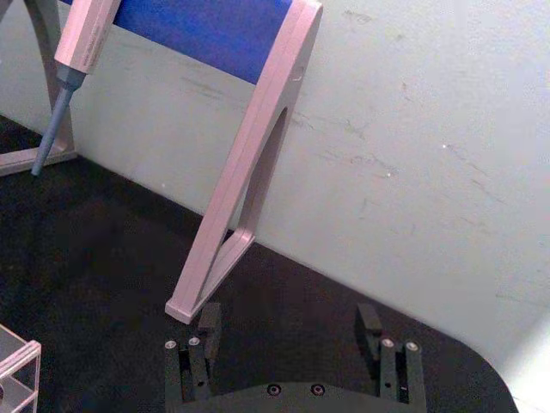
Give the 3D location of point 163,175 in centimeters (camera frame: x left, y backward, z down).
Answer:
(15.1, -46.7, -4.2)

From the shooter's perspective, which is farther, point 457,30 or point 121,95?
point 121,95

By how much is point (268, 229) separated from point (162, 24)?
26.3cm

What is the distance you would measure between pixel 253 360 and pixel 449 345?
0.836 feet

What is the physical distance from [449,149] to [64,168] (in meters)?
0.470

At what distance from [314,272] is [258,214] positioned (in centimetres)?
11.0

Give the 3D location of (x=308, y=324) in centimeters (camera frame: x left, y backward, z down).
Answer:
(-3.7, -35.1, 12.3)

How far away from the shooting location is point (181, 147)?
0.445 meters

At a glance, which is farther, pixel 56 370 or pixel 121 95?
pixel 121 95

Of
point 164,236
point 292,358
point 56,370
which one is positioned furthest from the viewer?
point 164,236

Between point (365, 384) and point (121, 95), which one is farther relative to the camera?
point (121, 95)

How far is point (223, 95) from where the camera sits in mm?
406

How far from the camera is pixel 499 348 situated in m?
0.416

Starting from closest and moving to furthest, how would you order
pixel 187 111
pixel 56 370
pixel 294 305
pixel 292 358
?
1. pixel 56 370
2. pixel 292 358
3. pixel 294 305
4. pixel 187 111

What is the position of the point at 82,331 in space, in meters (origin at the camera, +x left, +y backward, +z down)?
(0.146, -0.259, 0.096)

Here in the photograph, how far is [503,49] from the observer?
0.314 m

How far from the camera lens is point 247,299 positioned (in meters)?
0.352

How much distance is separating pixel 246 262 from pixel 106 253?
0.153 metres

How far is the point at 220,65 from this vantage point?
0.265m

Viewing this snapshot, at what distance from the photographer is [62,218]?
35.7 centimetres

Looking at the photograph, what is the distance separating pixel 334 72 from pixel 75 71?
0.245 m

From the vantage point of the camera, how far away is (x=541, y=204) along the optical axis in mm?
350

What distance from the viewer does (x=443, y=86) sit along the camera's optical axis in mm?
338
